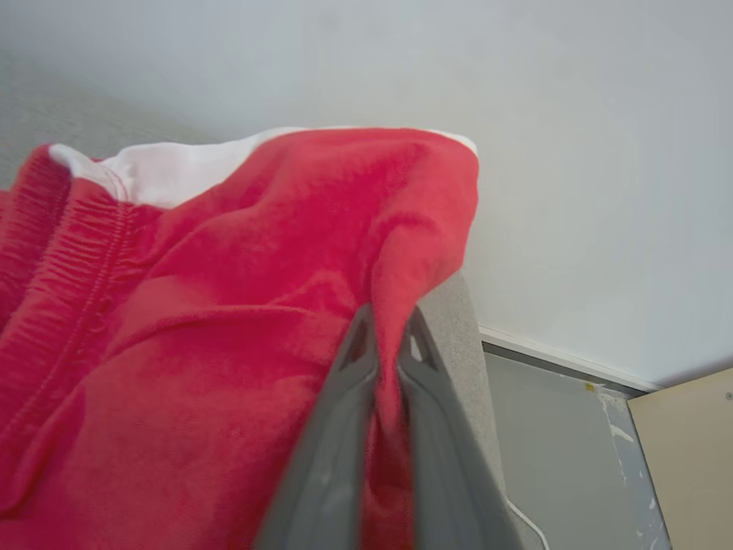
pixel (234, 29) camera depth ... 31.4 centimeters.
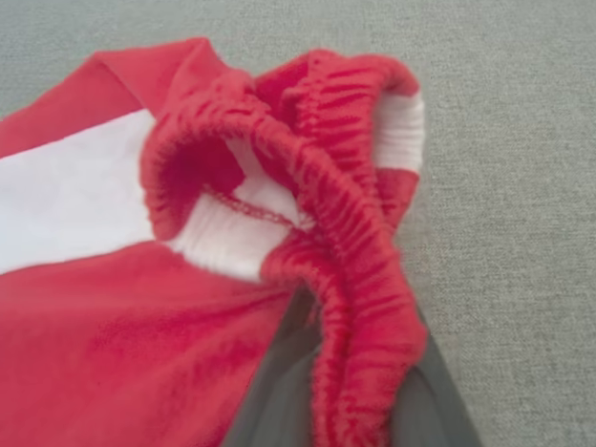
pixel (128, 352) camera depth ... 15.0 centimeters.
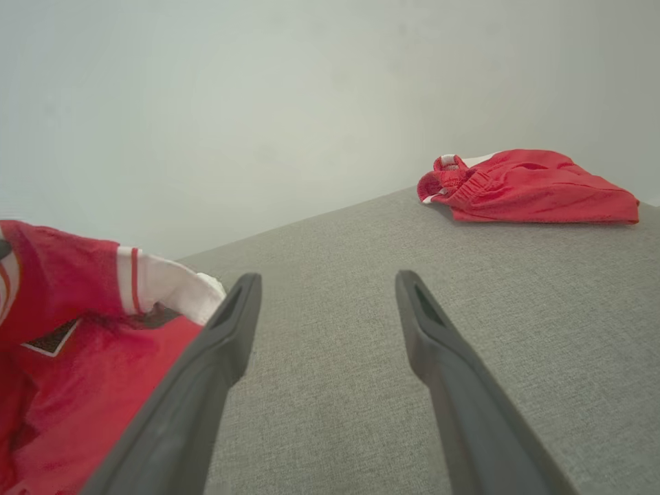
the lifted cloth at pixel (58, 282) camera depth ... 22.3 centimeters.
